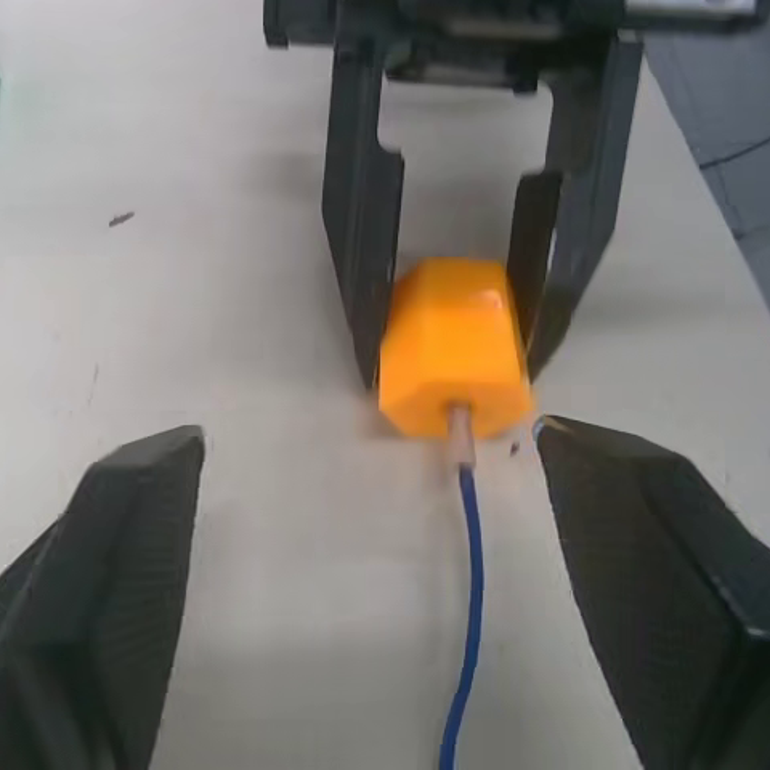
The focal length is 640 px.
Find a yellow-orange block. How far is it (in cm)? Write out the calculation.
Pixel: (451, 344)
Endpoints: (382, 348), (522, 348)
Size in pixels = 522 - 382 = 140 px
Physical size ≈ 2.7 cm
Distance = focal length * physical size / size in pixels = 640 * 2.7 / 140 = 12.3 cm
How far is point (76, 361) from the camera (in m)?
0.15
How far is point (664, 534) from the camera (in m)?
0.06
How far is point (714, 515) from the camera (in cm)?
6.5
